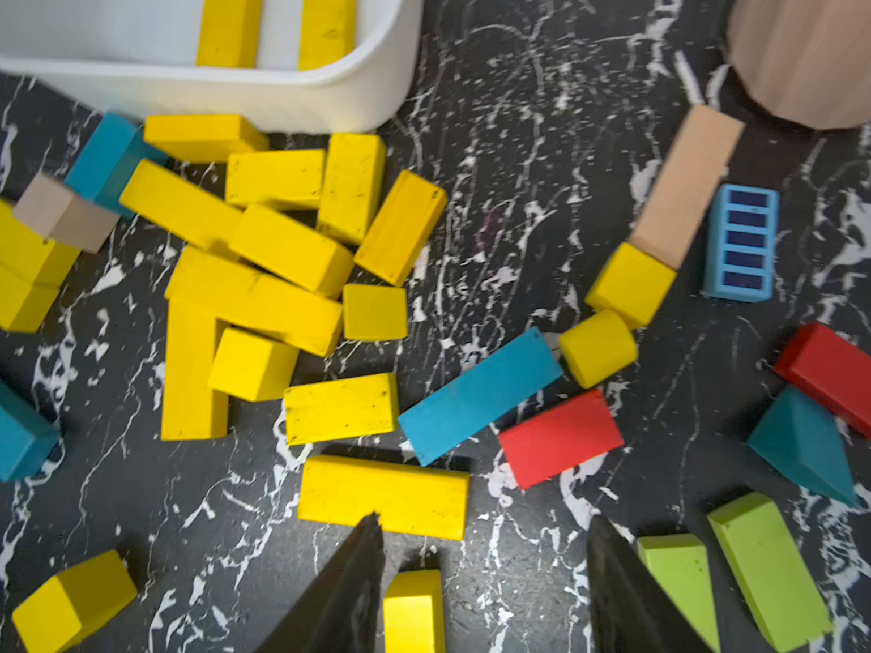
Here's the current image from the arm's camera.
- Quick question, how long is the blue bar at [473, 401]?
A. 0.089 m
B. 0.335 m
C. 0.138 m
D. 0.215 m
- A.
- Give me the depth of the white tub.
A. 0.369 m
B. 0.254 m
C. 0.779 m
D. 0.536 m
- B.
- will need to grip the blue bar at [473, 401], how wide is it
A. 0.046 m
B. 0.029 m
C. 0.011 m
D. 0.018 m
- B.
